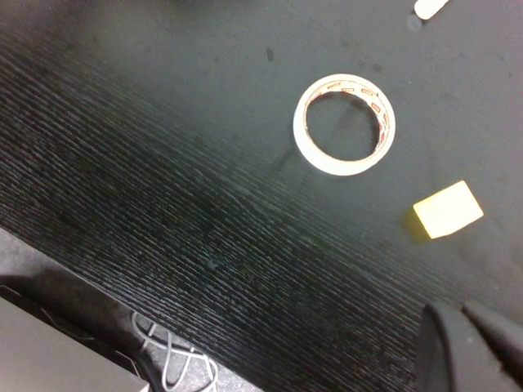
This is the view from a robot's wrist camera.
[request] the tape roll near (353, 85), width
Tell me briefly.
[reply] Around 9.3 cm, I'd say.
